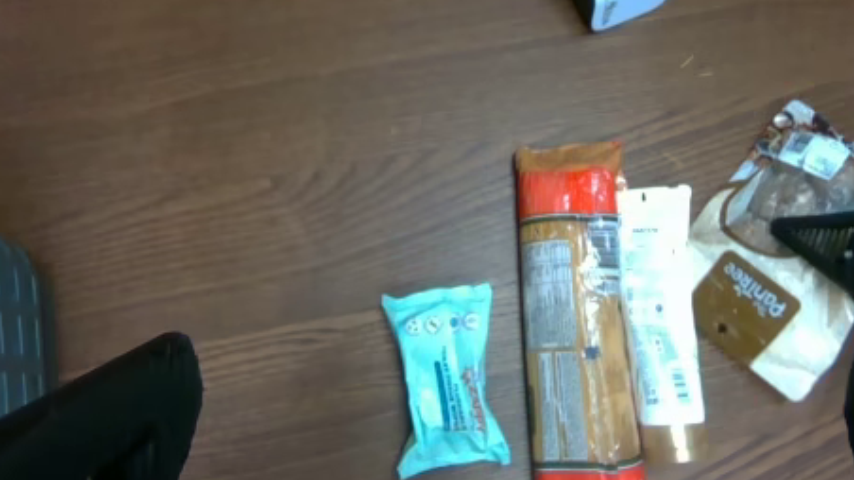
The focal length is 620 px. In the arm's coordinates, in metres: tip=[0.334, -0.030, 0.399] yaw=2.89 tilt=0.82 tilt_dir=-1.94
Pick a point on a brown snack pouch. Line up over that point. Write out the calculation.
Brown snack pouch: at (577, 348)
Spot straight below the gripper: (444, 378)
Error right in the image ≈ 0.098 m
Error up in the image ≈ 0.022 m
Image right, in the arm's axes = (cos(yaw), sin(yaw)) = (cos(2.89), sin(2.89)) = (-0.969, 0.249)
Image up, in the arm's axes = (-sin(yaw), cos(yaw)) = (-0.249, -0.969)
Move = error right · image right + error up · image up = 0.098 · (-0.969, 0.249) + 0.022 · (-0.249, -0.969) = (-0.100, 0.003) m
Goal = tip + move = (0.334, -0.030) + (-0.100, 0.003) = (0.234, -0.027) m
Distance to move = √((-0.100)² + 0.003²) = 0.100 m
Lined up before moving (within 0.02 m)? 0.100 ≥ 0.02, so no
